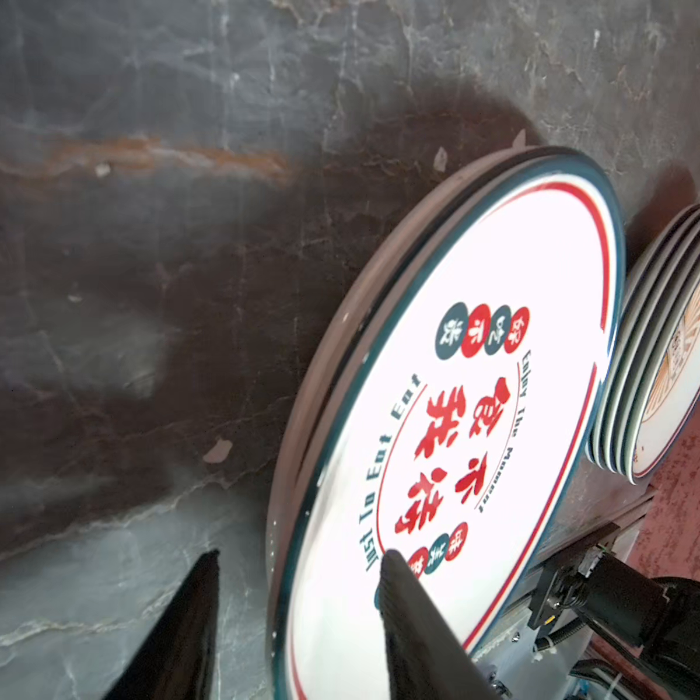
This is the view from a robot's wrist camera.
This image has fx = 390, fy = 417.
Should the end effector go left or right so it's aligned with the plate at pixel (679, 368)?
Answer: Right, that's it.
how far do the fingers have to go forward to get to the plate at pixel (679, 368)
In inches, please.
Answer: 8.3 in along the approach axis.
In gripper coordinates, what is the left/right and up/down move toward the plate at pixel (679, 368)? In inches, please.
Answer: Go 12.1 in right and 2.7 in down.
